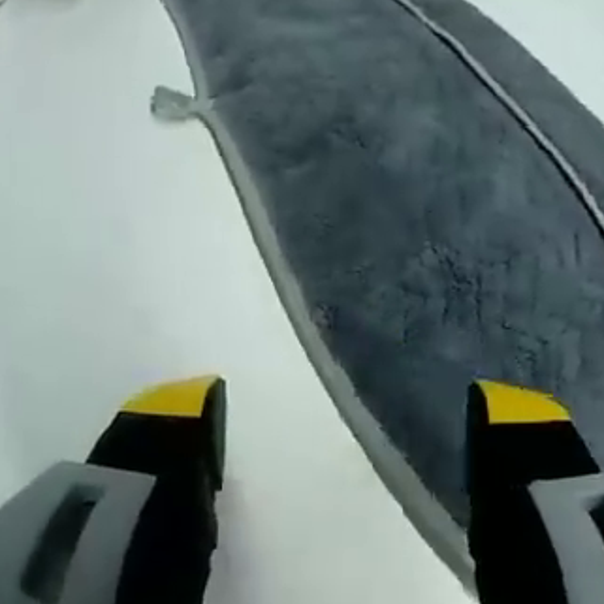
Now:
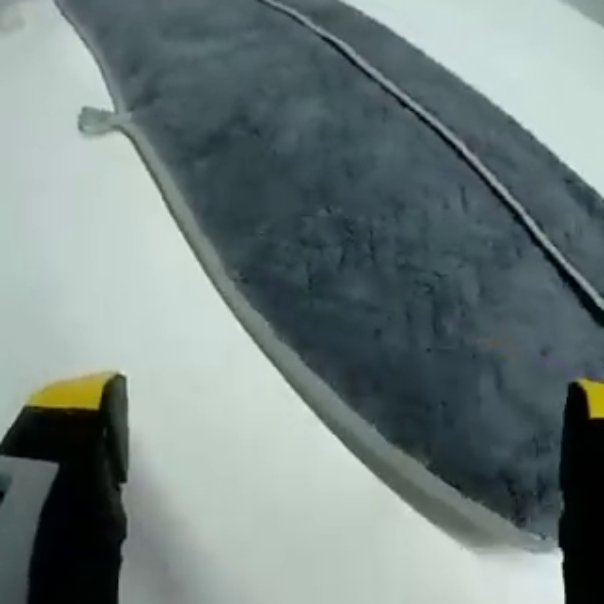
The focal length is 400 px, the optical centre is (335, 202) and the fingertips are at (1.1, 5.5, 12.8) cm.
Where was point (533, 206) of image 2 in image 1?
out of view
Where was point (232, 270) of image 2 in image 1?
[316, 309]
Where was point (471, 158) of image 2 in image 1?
[589, 202]
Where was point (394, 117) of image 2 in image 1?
[512, 140]
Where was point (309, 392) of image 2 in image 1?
[386, 467]
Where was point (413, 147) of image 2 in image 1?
[530, 181]
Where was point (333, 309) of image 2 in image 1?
[428, 373]
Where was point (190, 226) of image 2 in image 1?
[271, 248]
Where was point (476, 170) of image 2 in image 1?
[593, 216]
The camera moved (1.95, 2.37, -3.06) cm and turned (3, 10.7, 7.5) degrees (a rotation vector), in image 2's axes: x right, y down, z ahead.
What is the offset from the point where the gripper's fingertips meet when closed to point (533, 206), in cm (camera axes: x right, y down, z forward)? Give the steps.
Match in image 1: out of view, so can't triangulate
Depth ≈ 24.7 cm
Right of the camera ≈ 13.4 cm
Down from the camera ≈ 0.2 cm
From the fingertips = (right, down, depth) − fingertips = (13.4, 0.2, 24.7) − (1.1, 5.5, 12.8) = (12.3, -5.3, 11.9) cm
Between the fingers? no
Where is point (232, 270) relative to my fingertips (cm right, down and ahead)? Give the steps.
Match in image 1: (316, 309)
Lens distortion: small
With the camera's turn undone = (316, 309) rotated by (-3, -10.7, -7.5) degrees = (255, 341)
Parallax in y = 341 − 270 = 71 px
Pixels from centre = 341 − 202 = 139 px
Depth = (focal length × move down − pixels from centre × move ahead) ÷ parallax = (400 × 2.37 − 139 × (-3.06)) ÷ 71 = (948 − (-425.34)) ÷ 71 = 1373.34 ÷ 71 = 19.3 cm
Right of the camera ≈ -5.1 cm
Down from the camera ≈ 3.4 cm
From the fingertips = (right, down, depth) − fingertips = (-5.1, 3.4, 19.3) − (1.1, 5.5, 12.8) = (-6.2, -2.1, 6.5) cm
Between the fingers? no
